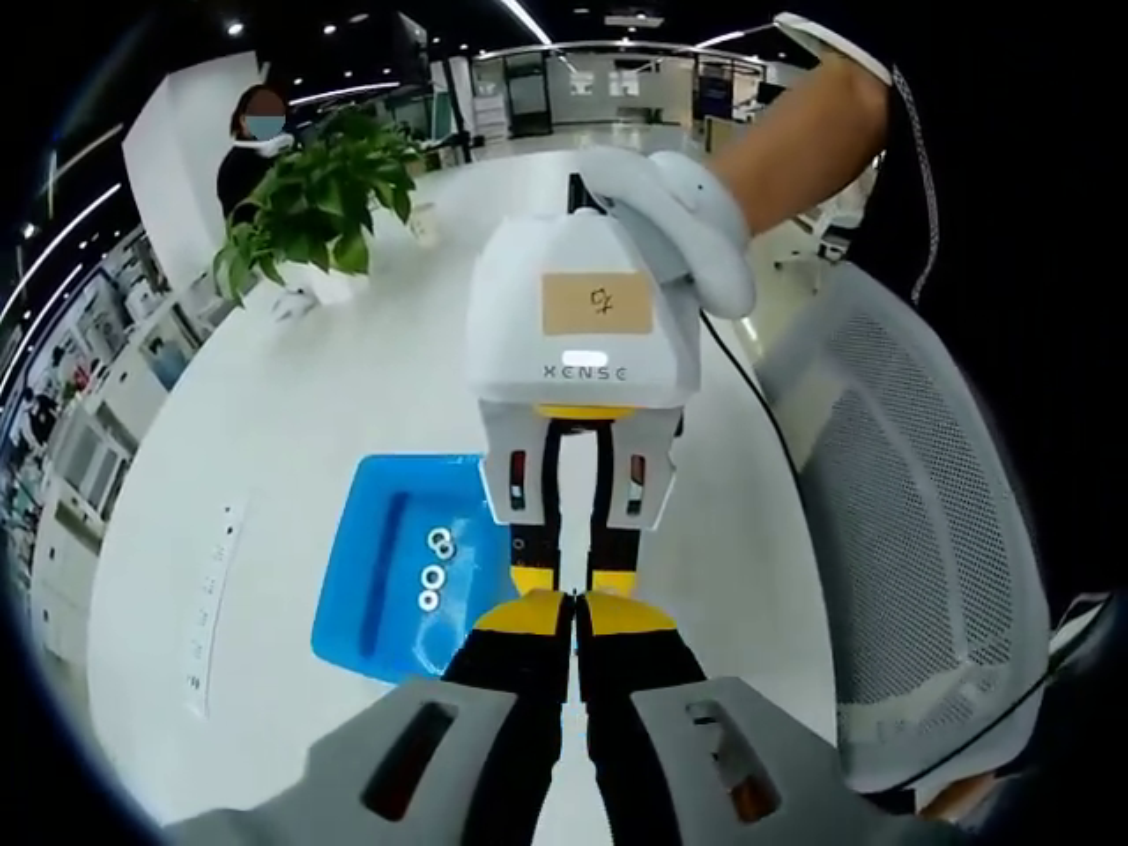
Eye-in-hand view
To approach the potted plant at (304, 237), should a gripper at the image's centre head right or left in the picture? left
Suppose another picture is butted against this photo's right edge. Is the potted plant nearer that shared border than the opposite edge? no
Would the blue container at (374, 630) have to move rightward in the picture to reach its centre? yes
